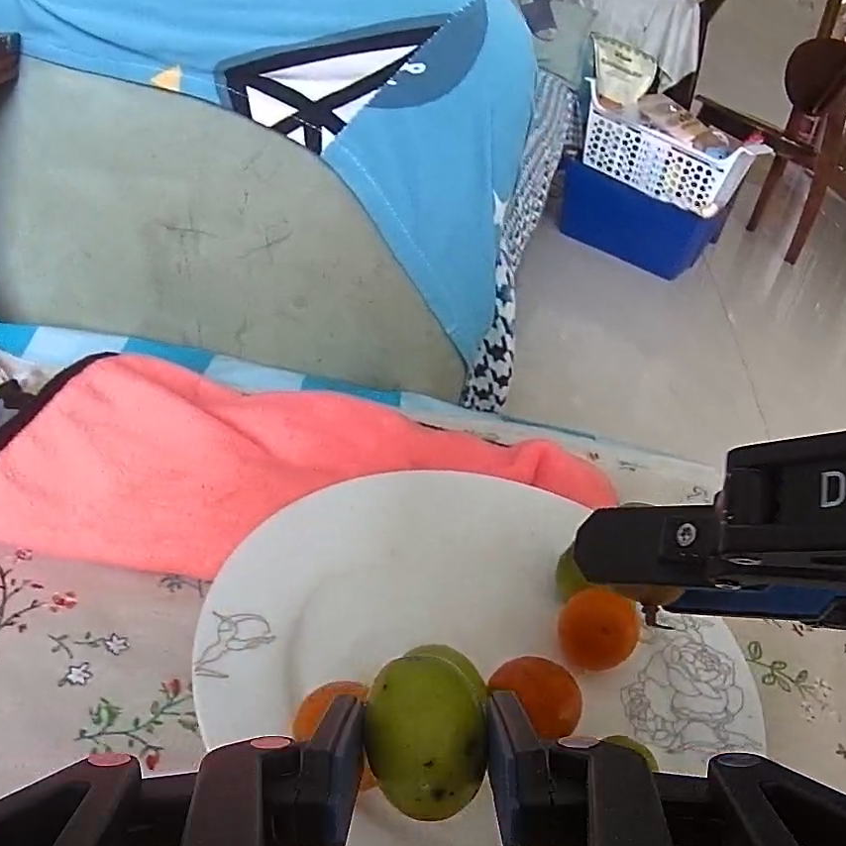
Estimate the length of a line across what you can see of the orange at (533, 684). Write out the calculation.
Physical size ≈ 3.0 cm
Opposite edges: (509, 661), (576, 725)
Apparent size = √((576 - 509)² + (725 - 661)²) = 93 px
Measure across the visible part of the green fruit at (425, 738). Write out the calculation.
Physical size ≈ 3.3 cm
Opposite edges: (425, 656), (425, 820)
Apparent size = 820 - 656 = 164 px
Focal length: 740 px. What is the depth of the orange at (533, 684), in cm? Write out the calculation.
Depth = focal length · physical size / apparent size = 740 · 3.0 / 93 = 23.9 cm
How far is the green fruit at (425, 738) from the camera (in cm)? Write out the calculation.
Depth = focal length · physical size / apparent size = 740 · 3.3 / 164 = 14.9 cm
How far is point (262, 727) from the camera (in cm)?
21.5
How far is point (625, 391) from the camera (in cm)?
118.0
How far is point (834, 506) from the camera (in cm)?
10.1
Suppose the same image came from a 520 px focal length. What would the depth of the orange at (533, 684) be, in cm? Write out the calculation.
Depth = focal length · physical size / apparent size = 520 · 3.0 / 93 = 16.8 cm
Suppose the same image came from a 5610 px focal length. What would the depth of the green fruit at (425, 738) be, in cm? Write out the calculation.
Depth = focal length · physical size / apparent size = 5610 · 3.3 / 164 = 112.9 cm
